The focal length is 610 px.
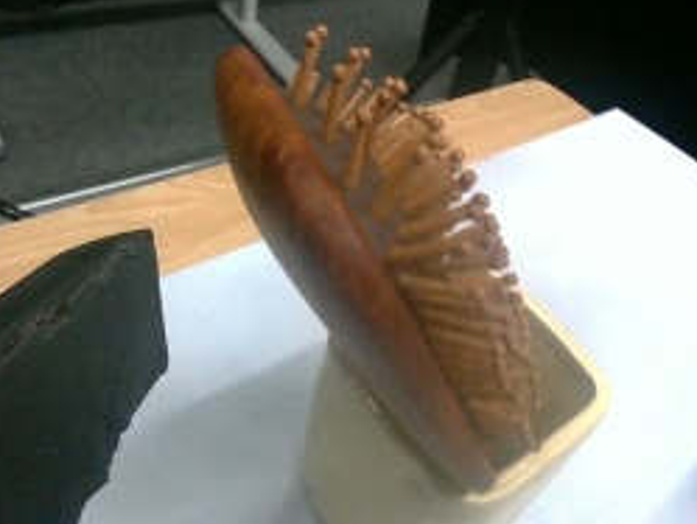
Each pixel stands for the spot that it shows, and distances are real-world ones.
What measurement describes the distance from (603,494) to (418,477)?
16.8cm

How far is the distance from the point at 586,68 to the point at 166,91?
1.013 meters

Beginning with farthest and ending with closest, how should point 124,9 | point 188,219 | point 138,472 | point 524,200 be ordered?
1. point 124,9
2. point 524,200
3. point 188,219
4. point 138,472

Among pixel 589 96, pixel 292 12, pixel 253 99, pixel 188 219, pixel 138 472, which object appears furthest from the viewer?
pixel 292 12

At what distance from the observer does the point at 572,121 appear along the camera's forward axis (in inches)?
23.04

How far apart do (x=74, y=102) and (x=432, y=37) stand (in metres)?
0.878

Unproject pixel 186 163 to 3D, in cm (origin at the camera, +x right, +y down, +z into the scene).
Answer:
(-35.3, -21.7, 136.7)

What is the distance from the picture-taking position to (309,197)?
0.098 meters

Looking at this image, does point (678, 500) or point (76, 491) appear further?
point (678, 500)

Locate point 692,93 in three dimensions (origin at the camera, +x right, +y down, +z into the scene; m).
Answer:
(0.663, -0.323, 1.096)

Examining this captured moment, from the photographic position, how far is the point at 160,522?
0.270 m

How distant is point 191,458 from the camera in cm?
29.1

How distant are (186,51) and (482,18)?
797 millimetres

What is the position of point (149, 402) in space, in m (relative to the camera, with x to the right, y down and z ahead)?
(-0.095, 0.067, 0.306)

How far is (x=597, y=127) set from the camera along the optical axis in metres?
0.549

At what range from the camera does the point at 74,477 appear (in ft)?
0.240

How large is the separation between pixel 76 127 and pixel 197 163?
28.2 cm

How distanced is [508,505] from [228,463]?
0.143 meters

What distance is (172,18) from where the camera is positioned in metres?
1.767

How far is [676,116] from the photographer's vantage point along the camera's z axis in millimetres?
1138

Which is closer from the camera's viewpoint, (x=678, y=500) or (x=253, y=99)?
(x=253, y=99)

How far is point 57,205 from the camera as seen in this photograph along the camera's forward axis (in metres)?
1.233

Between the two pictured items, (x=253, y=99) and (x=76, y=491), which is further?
(x=253, y=99)
